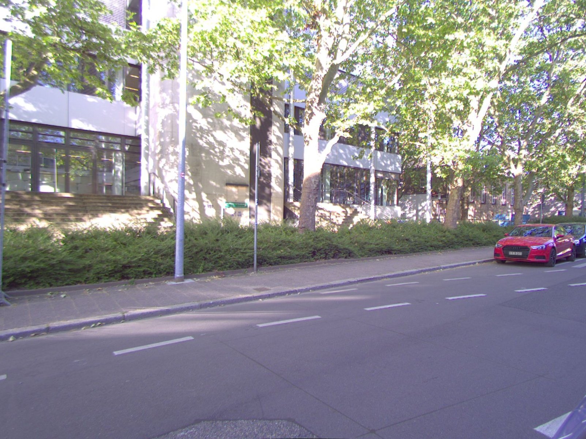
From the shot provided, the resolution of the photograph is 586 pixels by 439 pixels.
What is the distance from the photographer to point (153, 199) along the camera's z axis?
53.2ft

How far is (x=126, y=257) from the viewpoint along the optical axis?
7.89 m

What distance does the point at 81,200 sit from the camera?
46.7 ft

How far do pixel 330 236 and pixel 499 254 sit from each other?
6249 millimetres

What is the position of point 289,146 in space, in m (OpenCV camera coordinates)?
(-0.22, -4.15, 21.47)

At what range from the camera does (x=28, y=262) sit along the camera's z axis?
264 inches

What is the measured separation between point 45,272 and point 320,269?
240 inches

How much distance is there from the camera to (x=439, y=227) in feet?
56.5

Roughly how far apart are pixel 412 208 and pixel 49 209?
38367mm

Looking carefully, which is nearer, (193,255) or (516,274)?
(193,255)

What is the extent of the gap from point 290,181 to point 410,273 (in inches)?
482

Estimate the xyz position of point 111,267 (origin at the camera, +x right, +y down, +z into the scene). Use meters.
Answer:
(-3.67, 0.94, 7.49)

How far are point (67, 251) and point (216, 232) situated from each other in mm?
3156

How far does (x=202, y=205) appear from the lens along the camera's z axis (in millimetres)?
17102

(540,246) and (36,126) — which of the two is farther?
(36,126)

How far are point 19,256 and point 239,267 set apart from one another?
442 cm

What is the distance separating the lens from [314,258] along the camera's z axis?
10727 mm

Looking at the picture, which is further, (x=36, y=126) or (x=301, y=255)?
(x=36, y=126)

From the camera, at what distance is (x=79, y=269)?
293 inches

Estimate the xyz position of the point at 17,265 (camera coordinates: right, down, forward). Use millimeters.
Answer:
(-4868, 785, 6603)

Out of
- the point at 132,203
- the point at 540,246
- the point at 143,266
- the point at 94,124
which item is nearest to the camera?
the point at 143,266

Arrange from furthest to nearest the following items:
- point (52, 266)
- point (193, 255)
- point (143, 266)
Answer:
point (193, 255) → point (143, 266) → point (52, 266)

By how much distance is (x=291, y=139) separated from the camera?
21.4 meters
